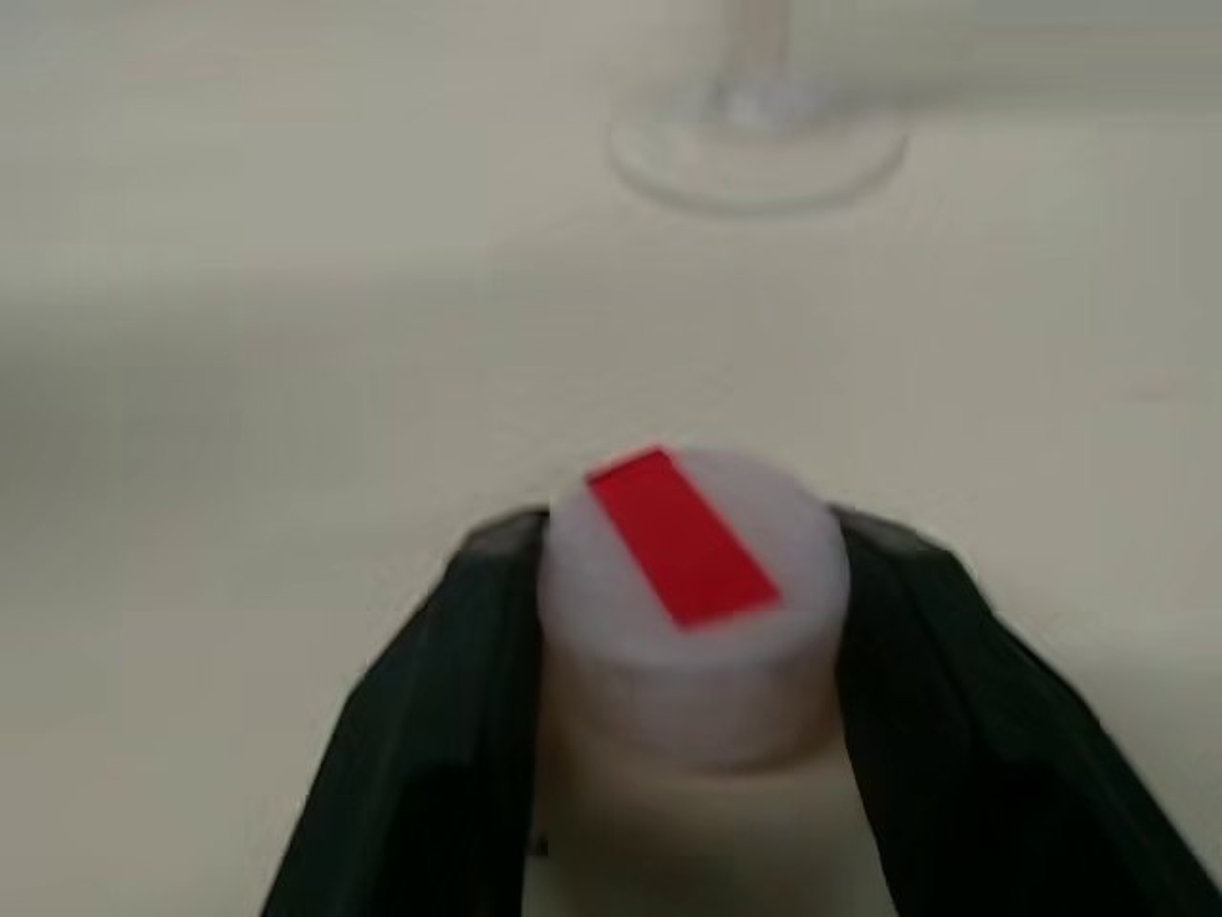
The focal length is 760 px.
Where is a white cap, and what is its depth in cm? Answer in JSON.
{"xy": [692, 610], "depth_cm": 7.7}
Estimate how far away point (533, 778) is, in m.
0.076
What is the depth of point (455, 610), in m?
0.071
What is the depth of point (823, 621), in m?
0.075
